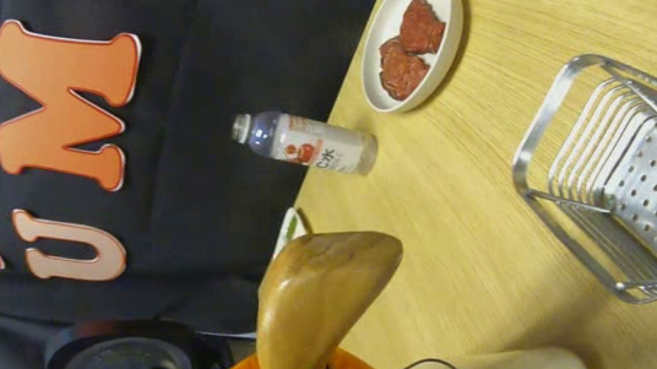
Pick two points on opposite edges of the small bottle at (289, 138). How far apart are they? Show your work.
Actual size ≈ 18.6 cm
Opposite edges: (233, 126), (374, 156)
Size in the image = √((374 - 233)² + (156 - 126)²) = 144 px
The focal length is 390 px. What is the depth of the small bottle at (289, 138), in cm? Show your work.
Distance = focal length · actual size / size in the image = 390 · 18.6 / 144 = 50.4 cm
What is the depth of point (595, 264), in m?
0.185
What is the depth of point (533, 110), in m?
0.262
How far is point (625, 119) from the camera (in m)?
0.176
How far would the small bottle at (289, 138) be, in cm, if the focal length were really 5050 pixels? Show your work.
Distance = focal length · actual size / size in the image = 5050 · 18.6 / 144 = 652.3 cm
